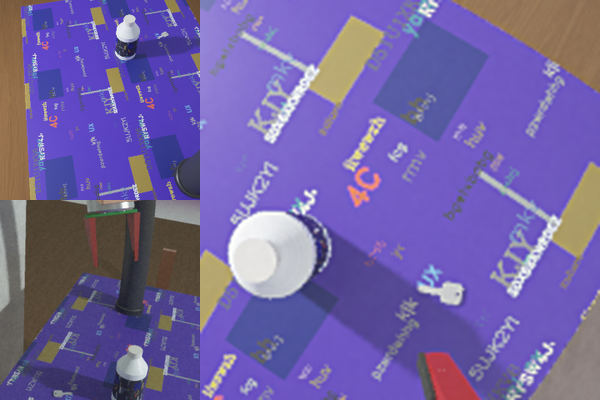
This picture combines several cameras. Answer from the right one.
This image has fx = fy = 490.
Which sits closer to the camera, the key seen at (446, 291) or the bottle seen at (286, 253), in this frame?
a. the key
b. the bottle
b
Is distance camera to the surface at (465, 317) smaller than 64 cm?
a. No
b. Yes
b
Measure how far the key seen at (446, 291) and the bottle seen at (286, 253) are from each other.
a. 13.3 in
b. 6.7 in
b
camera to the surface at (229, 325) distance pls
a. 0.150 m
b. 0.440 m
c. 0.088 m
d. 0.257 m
b
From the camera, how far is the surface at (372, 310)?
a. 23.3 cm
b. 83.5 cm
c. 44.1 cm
c
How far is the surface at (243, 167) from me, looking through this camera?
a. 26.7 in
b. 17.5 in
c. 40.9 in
b
